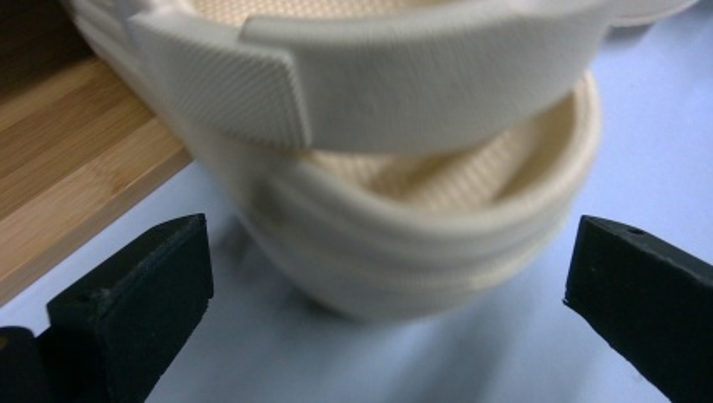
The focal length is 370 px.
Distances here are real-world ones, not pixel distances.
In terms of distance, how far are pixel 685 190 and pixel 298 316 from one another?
156mm

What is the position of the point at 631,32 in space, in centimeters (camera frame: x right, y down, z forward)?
(13.9, -8.6, 18.4)

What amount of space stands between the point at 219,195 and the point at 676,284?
0.427ft

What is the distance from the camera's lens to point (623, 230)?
0.248 ft

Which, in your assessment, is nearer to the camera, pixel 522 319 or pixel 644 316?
pixel 644 316

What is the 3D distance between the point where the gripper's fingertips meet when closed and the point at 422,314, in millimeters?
31

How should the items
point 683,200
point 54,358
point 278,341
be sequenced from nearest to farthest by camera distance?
point 54,358 < point 278,341 < point 683,200

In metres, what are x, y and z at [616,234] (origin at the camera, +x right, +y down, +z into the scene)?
(0.053, 0.007, 0.074)

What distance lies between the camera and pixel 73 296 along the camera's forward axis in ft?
0.184

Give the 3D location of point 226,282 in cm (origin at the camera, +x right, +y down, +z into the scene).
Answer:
(-4.4, 2.7, 12.2)

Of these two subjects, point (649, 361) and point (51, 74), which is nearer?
point (649, 361)

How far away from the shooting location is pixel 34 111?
0.474ft

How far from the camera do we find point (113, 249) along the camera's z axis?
12.5cm

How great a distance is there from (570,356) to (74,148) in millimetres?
189

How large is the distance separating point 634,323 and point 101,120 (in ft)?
0.592

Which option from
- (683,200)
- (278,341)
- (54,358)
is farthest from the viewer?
(683,200)

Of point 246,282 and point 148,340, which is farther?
point 246,282

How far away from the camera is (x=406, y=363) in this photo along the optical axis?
11.3cm

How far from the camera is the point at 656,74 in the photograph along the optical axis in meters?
0.171

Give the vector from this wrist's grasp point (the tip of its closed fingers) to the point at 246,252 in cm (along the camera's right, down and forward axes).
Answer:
(-4.8, 1.0, 1.3)

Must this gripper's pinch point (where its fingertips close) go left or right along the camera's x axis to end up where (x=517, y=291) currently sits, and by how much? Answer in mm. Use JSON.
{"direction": "right", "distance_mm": 45}

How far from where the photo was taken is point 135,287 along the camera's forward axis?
61 millimetres

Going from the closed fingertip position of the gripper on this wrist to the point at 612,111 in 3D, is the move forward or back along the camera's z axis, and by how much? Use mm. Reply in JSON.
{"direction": "forward", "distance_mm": 47}

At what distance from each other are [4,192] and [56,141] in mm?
24

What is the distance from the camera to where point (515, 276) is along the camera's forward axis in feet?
0.412

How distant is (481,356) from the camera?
11.5 centimetres

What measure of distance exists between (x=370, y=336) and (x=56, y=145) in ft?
0.448
